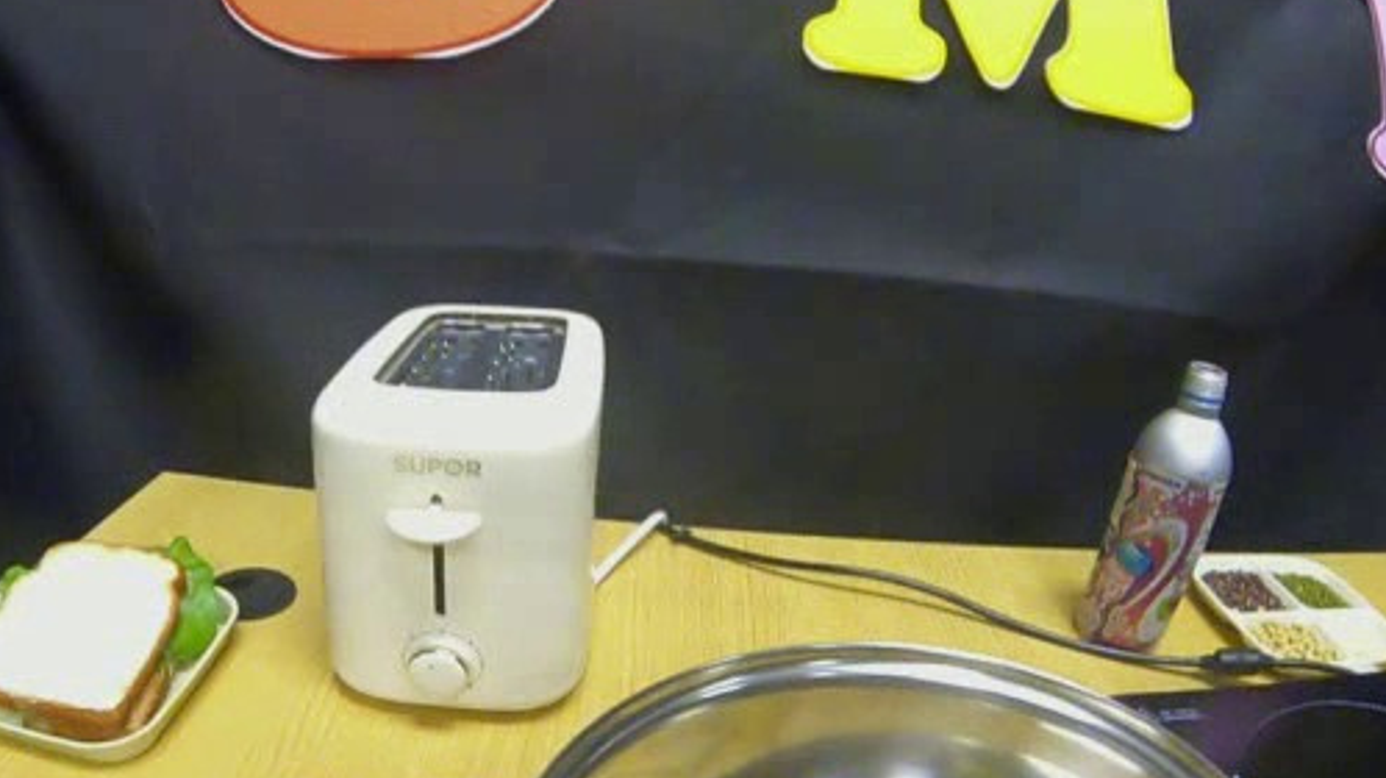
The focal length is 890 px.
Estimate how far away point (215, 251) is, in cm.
61.3
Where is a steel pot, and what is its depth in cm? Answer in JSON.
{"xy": [942, 737], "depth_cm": 31.6}
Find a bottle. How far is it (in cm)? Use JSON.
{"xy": [1179, 473], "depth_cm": 40.4}
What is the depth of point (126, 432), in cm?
66.4
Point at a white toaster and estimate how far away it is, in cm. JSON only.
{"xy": [462, 404], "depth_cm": 35.6}
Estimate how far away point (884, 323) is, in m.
0.652
